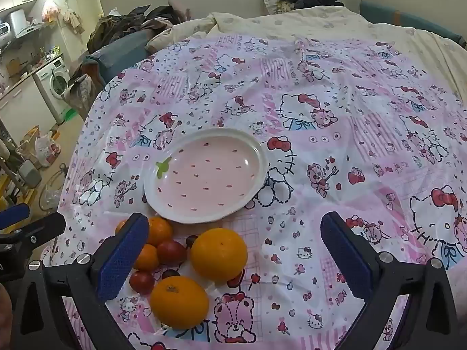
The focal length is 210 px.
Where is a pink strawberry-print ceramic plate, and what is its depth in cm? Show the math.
Location: (207, 176)
Endpoints: (145, 195), (266, 157)
Apparent size = √((266 - 145)² + (195 - 157)²) = 127 px
Physical size ≈ 19.5 cm
Distance from the camera = focal length · physical size / apparent size = 210 · 19.5 / 127 = 32.2 cm
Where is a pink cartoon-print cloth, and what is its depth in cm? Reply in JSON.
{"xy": [362, 137], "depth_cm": 31.8}
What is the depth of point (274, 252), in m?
0.219
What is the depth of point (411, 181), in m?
0.233
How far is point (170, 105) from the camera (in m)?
0.523
